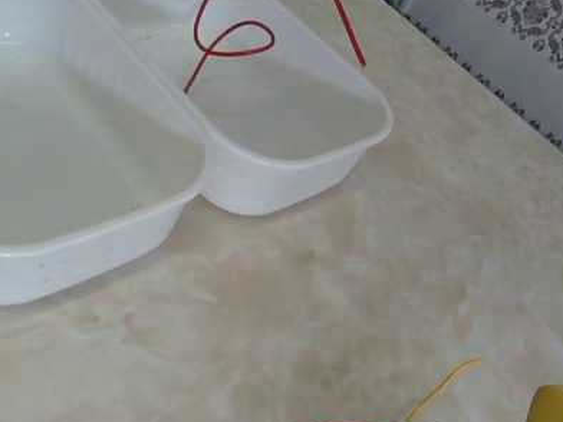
Input: Say which is nearer to the lens: the spot at pixel [354, 56] or the spot at pixel [227, 348].
Output: The spot at pixel [227, 348], it seems.
Input: Along the optical axis, what's the offset from the spot at pixel [86, 155] to the spot at pixel [365, 193]?
Output: The spot at pixel [365, 193] sits 8.8 cm further back.
Input: Which is the more faraway one, the spot at pixel [435, 38] or the spot at pixel [203, 101]?
Output: The spot at pixel [435, 38] is further away.
Input: What's the 3D distance the spot at pixel [410, 39] to the spot at pixel [86, 155]?
Output: About 45.8 cm, straight-line.
Input: camera to the spot at pixel [410, 39] distance pls
Output: Around 68.5 cm.
Input: Judging from the image, how far is the spot at pixel [203, 101] from the spot at pixel [354, 56]?
Output: It's about 22.3 cm.
